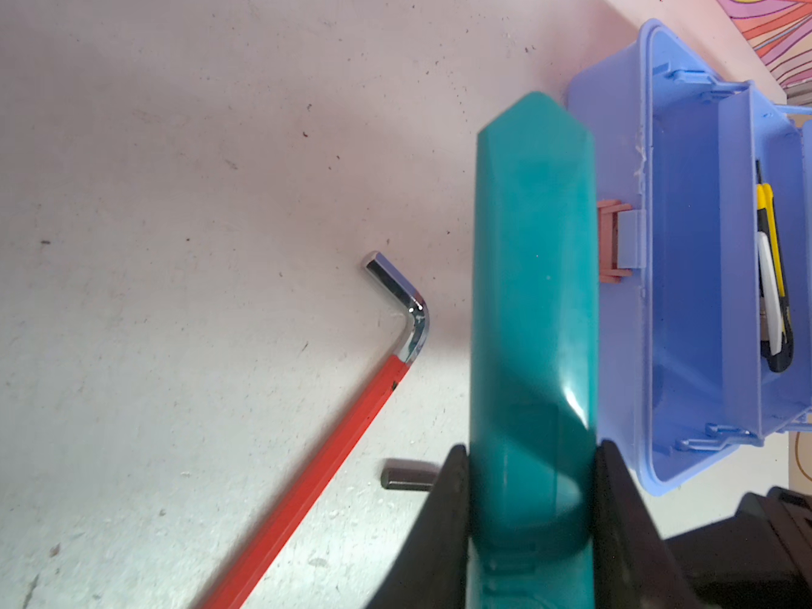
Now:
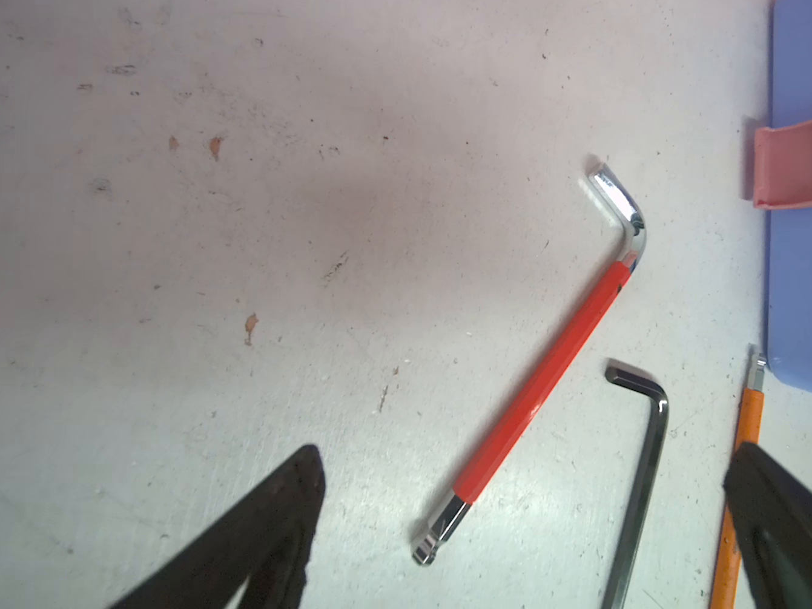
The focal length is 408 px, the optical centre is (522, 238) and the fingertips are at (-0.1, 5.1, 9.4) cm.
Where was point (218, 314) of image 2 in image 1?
out of view
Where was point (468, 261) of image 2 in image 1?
[187, 384]
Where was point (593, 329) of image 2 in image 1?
[360, 435]
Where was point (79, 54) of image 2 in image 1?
out of view
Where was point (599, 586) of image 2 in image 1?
out of view
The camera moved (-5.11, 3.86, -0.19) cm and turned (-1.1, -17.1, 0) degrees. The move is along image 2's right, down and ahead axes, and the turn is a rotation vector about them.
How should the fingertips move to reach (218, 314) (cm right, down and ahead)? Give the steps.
Same point in image 1: out of view, so can't triangulate
Estimated depth ≈ 14.8 cm
Right of the camera ≈ -11.1 cm
Down from the camera ≈ 2.6 cm
Offset = (right, down, depth) - fingertips = (-11.1, 2.6, 14.8) - (-0.1, 5.1, 9.4) = (-11.0, -2.5, 5.4) cm
Between the fingers? no
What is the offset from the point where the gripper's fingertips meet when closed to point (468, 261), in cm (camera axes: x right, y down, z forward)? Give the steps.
Same point in image 1: (187, 384)
Lens distortion: small
Corrected for the turn = (187, 384) rotated by (1.1, 17.1, 0) degrees = (356, 352)
Parallax in x = 356 - 468 = -112 px
Pixels from centre = 356 - 522 = -166 px
Depth = (focal length × move right - pixels from centre × move ahead) / parallax = (408 × (-5.11) - (-166) × (-0.19)) / (-112) = (-2084.88 - 31.54) / (-112) = -2116.42 / (-112) = 18.9 cm
Right of the camera = (x - centre x) × depth / focal length = (468 - 522) × 18.9 / 408 = -2.5 cm
Down from the camera = (y - centre y) × depth / focal length = (261 - 238) × 18.9 / 408 = 1.1 cm
Offset = (right, down, depth) - fingertips = (-2.5, 1.1, 18.9) - (-0.1, 5.1, 9.4) = (-2.4, -4.0, 9.5) cm
Between the fingers? no
